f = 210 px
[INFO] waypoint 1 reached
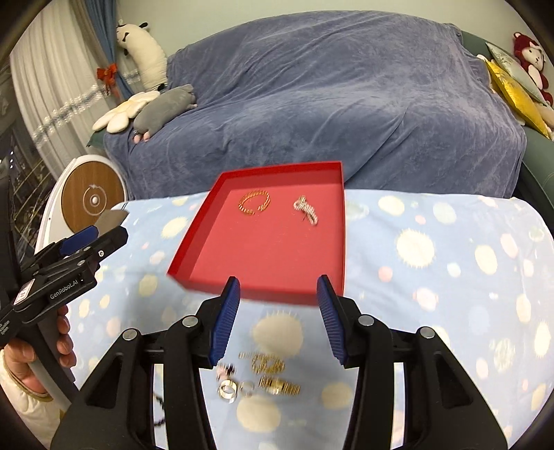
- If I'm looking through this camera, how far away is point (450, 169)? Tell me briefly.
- Roughly 59.1 cm from the viewpoint.
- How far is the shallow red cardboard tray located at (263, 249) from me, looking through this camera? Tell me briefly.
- About 32.8 cm from the camera.
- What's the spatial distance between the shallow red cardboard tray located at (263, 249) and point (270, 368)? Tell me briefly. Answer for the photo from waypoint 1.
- I get 17.8 cm.
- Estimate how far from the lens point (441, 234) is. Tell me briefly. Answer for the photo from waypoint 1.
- I'd estimate 26.4 cm.
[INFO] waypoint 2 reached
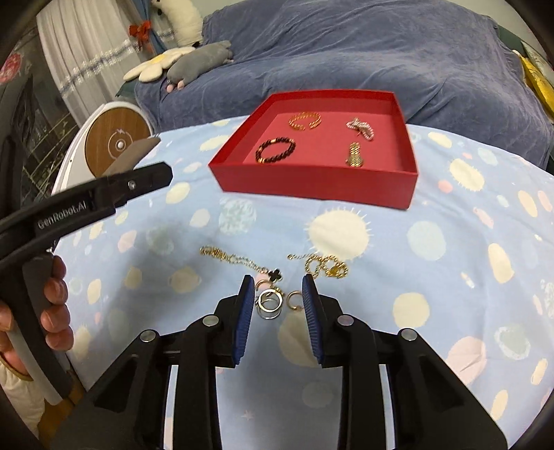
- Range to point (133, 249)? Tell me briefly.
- Looks like 26.5 cm.
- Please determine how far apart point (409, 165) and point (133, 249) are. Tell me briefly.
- Just about 38.1 cm.
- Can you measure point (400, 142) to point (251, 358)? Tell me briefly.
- Close to 31.7 cm.
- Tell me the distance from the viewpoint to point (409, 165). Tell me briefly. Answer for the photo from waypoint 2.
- Point (409, 165) sits about 19.7 cm away.
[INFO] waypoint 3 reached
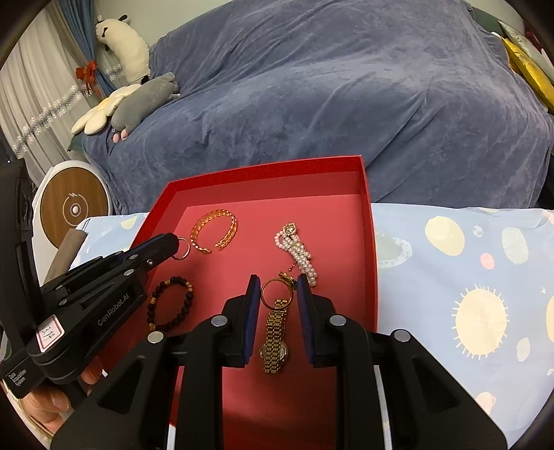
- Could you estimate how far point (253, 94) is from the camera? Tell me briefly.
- Estimated at 56.8 cm.
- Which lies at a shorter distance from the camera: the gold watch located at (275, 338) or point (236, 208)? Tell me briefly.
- The gold watch located at (275, 338) is closer.
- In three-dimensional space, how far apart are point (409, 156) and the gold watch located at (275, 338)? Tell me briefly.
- Around 58.7 cm, point to point.
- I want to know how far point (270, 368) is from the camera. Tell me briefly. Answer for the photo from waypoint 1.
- Roughly 20.8 cm.
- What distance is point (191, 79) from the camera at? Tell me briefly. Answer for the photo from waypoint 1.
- About 114.2 cm.
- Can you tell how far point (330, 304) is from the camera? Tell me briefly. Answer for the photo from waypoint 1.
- I'd say 9.2 cm.
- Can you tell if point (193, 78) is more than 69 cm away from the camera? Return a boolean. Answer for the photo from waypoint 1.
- True
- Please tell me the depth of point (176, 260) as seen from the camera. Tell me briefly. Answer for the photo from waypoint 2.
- Approximately 23.3 cm.
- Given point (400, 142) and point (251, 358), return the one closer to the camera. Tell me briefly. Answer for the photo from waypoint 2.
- Point (251, 358) is nearer.
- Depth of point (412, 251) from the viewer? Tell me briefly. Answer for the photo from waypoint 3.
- Estimated at 16.3 cm.
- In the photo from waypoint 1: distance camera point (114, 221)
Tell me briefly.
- The depth is 48.0 cm.
